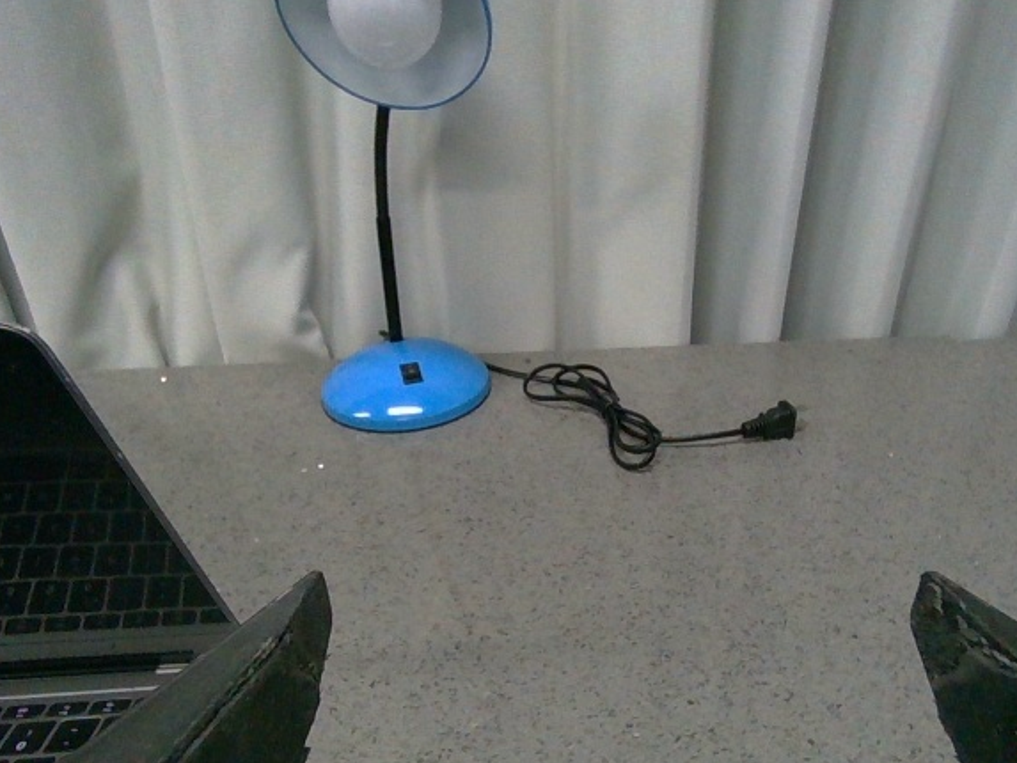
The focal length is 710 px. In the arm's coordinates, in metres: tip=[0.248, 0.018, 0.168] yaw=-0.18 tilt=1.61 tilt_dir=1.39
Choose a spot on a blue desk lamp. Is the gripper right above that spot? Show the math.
Blue desk lamp: at (396, 50)
Spot straight below the gripper: below the image
Error right in the image ~ -0.087 m
Error up in the image ~ 0.346 m
Image right, in the arm's axes = (cos(yaw), sin(yaw)) = (cos(-0.18), sin(-0.18)) = (0.984, -0.179)
Image up, in the arm's axes = (-sin(yaw), cos(yaw)) = (0.179, 0.984)
Move = error right * image right + error up * image up = -0.087 * (0.984, -0.179) + 0.346 * (0.179, 0.984) = (-0.024, 0.356) m
Goal = tip + move = (0.248, 0.018) + (-0.024, 0.356) = (0.224, 0.374) m
Length of the move = sqrt((-0.024)**2 + 0.356**2) = 0.357 m
Lined up (within 0.02 m)? 0.357 >= 0.02, so no
